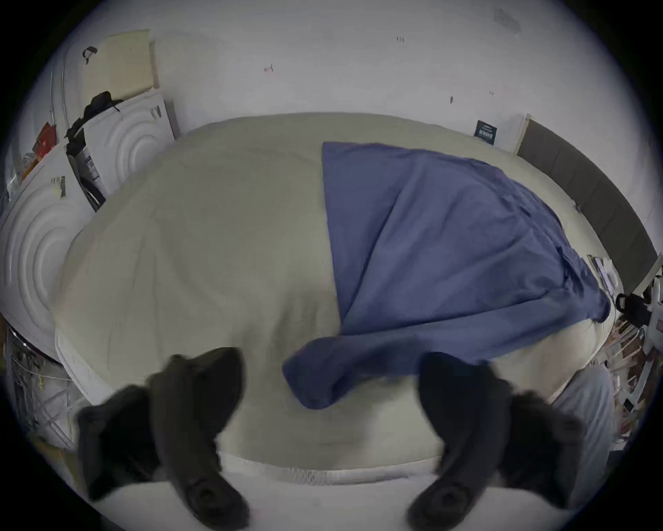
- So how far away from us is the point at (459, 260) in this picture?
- 0.196 metres.
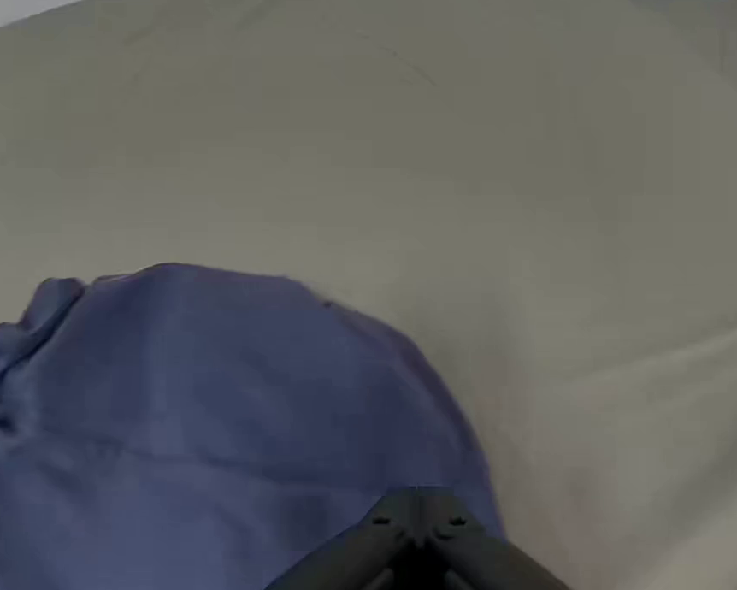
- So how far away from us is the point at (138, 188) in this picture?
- 0.271 metres.
